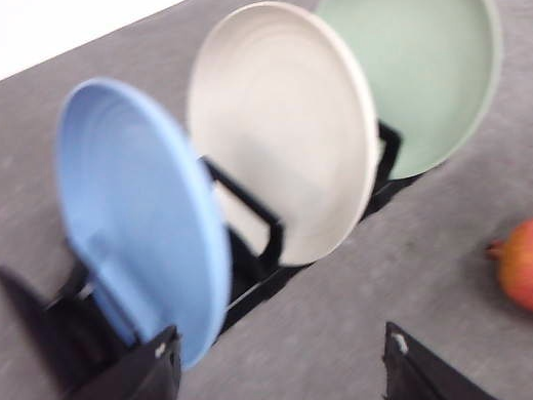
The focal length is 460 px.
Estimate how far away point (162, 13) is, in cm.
71.1
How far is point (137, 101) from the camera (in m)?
0.26
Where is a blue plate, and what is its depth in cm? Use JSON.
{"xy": [140, 212], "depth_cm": 36.1}
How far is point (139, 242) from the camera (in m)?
0.37
